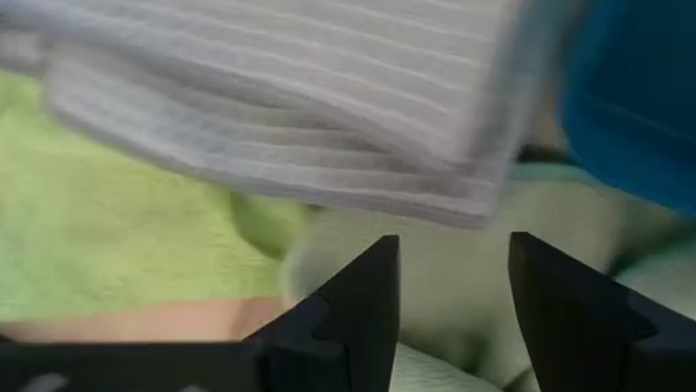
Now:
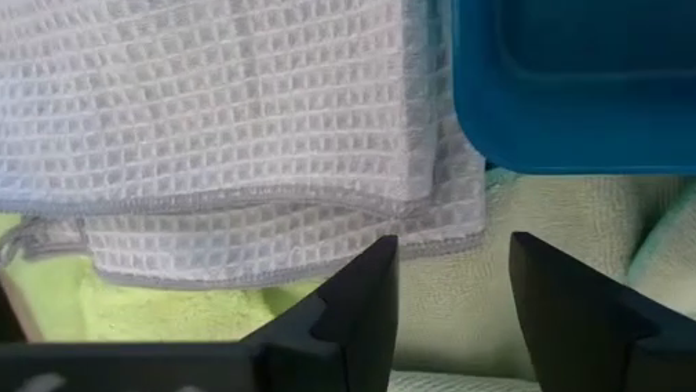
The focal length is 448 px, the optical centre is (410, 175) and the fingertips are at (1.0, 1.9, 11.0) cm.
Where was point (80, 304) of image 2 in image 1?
out of view
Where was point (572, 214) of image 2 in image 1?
[564, 230]
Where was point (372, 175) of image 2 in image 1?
[419, 124]
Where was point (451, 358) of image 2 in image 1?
[416, 328]
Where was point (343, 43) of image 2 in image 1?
out of view
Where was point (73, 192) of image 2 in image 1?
[61, 6]
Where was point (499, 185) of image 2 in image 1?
[516, 180]
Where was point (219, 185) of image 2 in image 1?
[236, 69]
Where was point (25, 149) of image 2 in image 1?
out of view
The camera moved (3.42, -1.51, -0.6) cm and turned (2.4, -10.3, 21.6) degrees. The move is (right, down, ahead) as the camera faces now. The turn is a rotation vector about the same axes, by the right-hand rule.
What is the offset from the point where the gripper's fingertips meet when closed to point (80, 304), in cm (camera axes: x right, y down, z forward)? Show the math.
Same point in image 1: out of view, so can't triangulate
Estimated depth ~ 24.4 cm
Right of the camera ~ -18.2 cm
Down from the camera ~ 7.1 cm
Offset = (right, down, depth) - fingertips = (-18.2, 7.1, 24.4) - (1.0, 1.9, 11.0) = (-19.2, 5.2, 13.4) cm
Would the fingertips close on that exact spot? no
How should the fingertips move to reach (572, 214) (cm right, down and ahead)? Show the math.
Same point in image 1: (564, 230)
Lens distortion: small
Corrected for the turn = (564, 230) rotated by (-2.4, 10.3, -21.6) degrees = (674, 172)
Parallax in x = 674 - 572 = 102 px
Pixels from centre = 674 - 410 = 264 px
Depth = (focal length * move right - pixels from centre * move ahead) / parallax = (448 * 3.42 - 264 * (-0.6)) / 102 = (1532.16 - (-158.4)) / 102 = 1690.56 / 102 = 16.6 cm
Right of the camera = (x - centre x) * depth / focal length = (572 - 410) * 16.6 / 448 = 6.0 cm
Down from the camera = (y - centre y) * depth / focal length = (214 - 175) * 16.6 / 448 = 1.4 cm
Offset = (right, down, depth) - fingertips = (6.0, 1.4, 16.6) - (1.0, 1.9, 11.0) = (5.0, -0.5, 5.6) cm
Would the fingertips close on that exact spot? no
